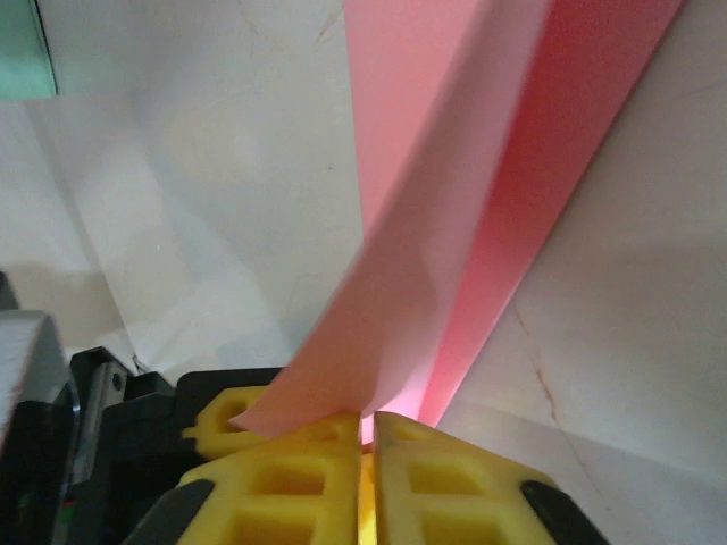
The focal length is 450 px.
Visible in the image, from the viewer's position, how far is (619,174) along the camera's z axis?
7.7cm

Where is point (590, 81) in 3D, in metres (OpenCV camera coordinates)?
(0.038, -0.032, 0.074)

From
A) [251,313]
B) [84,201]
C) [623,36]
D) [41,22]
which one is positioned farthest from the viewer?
[84,201]

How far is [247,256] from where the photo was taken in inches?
8.47

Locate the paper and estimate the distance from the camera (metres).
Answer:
[454,227], 0.092 metres

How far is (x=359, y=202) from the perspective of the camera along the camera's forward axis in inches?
5.33

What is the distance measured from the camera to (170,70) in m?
0.211

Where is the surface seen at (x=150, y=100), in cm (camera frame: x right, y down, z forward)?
(-11.8, -9.6, 24.7)

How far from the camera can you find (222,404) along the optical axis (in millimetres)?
134

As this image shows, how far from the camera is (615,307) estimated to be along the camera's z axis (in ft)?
0.281

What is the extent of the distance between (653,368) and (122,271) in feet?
1.793

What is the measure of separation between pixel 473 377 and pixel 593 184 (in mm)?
62

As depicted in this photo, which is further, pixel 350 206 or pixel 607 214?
pixel 350 206

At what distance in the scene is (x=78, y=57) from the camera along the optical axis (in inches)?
13.24

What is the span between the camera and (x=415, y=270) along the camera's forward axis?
0.306ft

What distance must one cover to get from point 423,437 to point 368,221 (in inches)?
2.85

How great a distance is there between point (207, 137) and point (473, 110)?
156 mm

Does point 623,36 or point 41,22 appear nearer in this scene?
point 623,36
